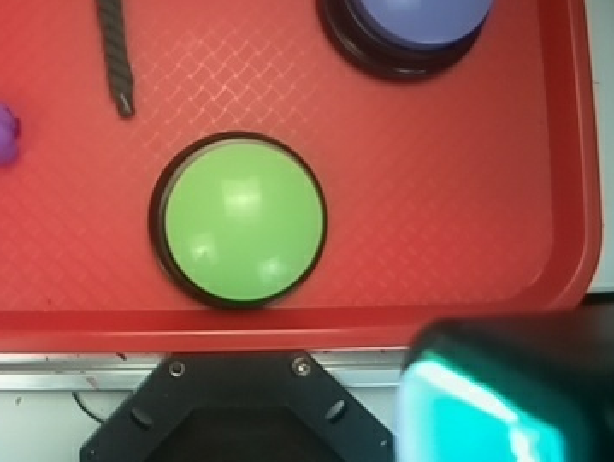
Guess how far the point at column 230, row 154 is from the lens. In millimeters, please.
Depth: 246 mm.
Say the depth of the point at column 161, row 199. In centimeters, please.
25.0 cm from the camera.
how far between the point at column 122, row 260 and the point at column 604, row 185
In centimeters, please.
25.9 cm or so.
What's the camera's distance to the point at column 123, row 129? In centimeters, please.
Depth: 27.0 cm.
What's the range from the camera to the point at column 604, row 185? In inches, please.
12.9 in from the camera.
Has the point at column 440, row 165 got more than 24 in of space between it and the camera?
no
